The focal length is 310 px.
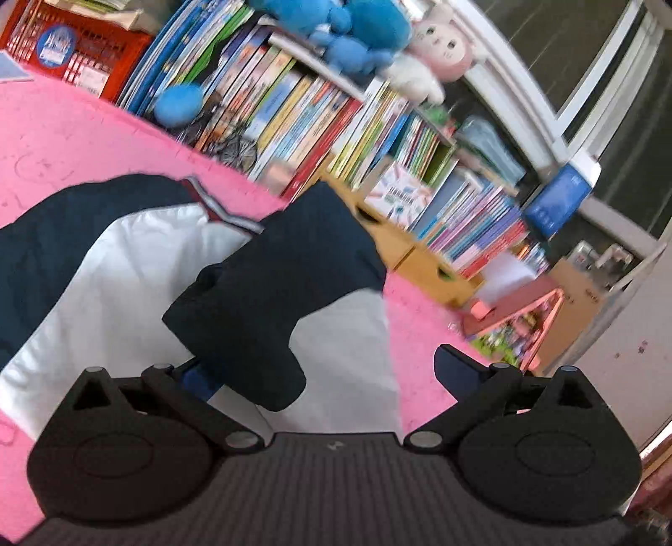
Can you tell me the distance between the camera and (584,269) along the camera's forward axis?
2.092 feet

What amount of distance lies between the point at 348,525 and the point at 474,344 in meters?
0.646

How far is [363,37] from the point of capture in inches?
17.18

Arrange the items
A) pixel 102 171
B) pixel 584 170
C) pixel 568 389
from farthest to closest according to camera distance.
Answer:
pixel 584 170 → pixel 102 171 → pixel 568 389

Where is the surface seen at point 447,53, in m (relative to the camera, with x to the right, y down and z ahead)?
(0.227, -0.448, 0.491)

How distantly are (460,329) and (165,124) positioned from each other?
0.674m

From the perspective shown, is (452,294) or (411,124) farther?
(452,294)

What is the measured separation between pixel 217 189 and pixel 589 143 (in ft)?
3.606

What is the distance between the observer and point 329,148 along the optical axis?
506 millimetres

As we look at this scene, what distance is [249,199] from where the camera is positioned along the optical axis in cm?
44.9

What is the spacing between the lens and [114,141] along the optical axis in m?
0.296

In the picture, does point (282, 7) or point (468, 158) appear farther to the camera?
point (468, 158)

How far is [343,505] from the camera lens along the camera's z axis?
1.72 inches

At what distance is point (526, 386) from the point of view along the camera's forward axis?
8.1 centimetres

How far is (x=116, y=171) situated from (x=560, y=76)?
46.89 inches

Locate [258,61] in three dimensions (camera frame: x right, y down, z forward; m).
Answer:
(-0.125, -0.345, 0.413)

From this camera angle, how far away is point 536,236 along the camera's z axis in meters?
0.692

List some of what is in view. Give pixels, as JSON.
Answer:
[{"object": "pink mat", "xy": [63, 139]}]
